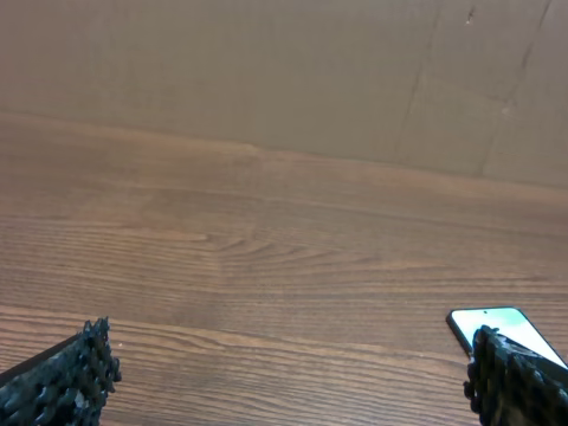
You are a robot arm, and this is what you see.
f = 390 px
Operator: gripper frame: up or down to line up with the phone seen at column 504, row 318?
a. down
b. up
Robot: a. down
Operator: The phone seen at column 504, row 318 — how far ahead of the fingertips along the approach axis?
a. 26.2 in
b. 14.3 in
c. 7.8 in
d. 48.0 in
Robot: c. 7.8 in
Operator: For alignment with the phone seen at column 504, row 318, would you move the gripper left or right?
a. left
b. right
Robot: b. right
